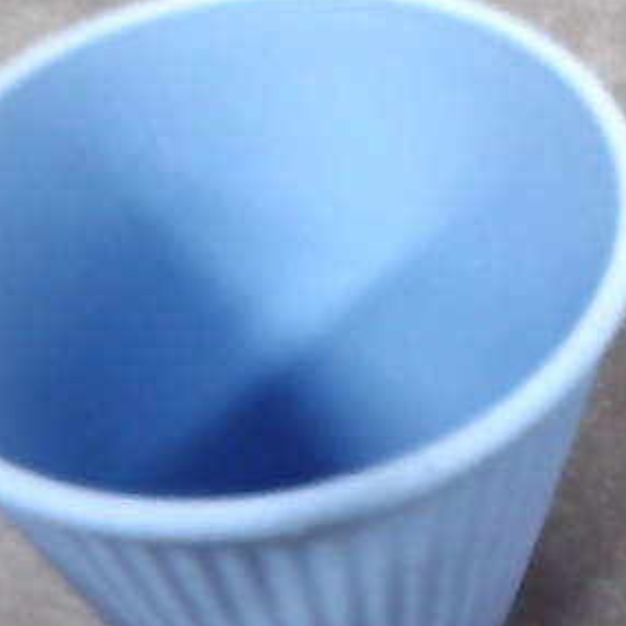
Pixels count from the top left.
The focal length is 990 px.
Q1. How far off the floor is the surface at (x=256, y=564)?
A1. 9.7 cm

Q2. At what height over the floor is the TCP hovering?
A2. 6.3 cm

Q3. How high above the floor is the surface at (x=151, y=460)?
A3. 4.1 cm

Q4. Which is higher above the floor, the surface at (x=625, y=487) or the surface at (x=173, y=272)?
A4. The surface at (x=173, y=272)

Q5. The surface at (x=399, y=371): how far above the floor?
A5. 4.3 cm

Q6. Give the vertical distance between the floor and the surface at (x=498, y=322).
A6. 6.6 cm

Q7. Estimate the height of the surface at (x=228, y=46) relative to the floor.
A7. 9.8 cm

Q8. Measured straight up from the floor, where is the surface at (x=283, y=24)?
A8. 10.0 cm

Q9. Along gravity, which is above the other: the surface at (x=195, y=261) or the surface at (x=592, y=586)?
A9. The surface at (x=195, y=261)

